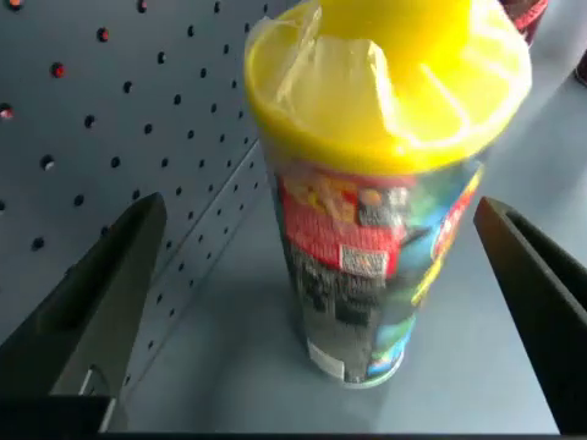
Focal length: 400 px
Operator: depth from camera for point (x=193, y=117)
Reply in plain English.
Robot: 25.7 centimetres or so.
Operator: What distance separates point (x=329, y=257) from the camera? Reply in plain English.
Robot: Roughly 13.0 centimetres.
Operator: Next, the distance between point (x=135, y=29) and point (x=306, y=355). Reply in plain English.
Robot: That's roughly 21.4 centimetres.
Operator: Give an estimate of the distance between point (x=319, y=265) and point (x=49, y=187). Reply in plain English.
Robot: It's about 13.0 centimetres.
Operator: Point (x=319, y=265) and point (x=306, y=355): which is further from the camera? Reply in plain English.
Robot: It's point (x=306, y=355).
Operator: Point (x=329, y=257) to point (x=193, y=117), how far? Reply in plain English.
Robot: Best guess: 16.7 centimetres.
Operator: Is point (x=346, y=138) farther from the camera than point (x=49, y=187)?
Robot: no
